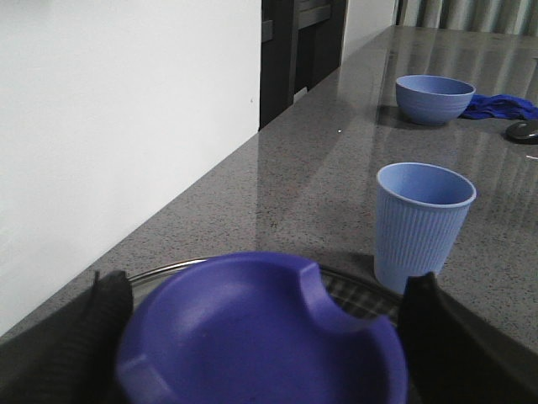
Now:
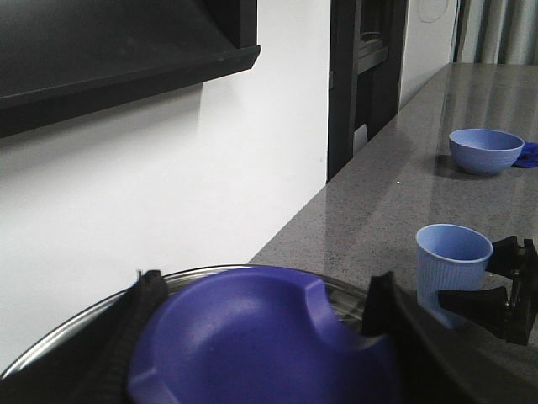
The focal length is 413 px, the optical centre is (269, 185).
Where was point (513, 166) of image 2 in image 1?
[460, 116]
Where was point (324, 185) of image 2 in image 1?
[256, 132]
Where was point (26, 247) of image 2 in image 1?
out of view
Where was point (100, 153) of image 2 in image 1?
out of view
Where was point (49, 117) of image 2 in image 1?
out of view
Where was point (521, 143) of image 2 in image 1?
[472, 89]
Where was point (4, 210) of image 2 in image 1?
out of view
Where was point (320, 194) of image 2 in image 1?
[250, 142]
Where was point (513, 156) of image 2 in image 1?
[464, 102]
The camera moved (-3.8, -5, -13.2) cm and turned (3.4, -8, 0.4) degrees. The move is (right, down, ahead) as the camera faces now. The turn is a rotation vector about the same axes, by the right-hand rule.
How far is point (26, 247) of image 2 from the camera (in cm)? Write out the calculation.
In image 1: out of view, so can't triangulate
Depth by eye ≈ 30.7 cm
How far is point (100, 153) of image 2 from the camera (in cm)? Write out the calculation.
In image 1: out of view, so can't triangulate
Depth by eye ≈ 35.1 cm
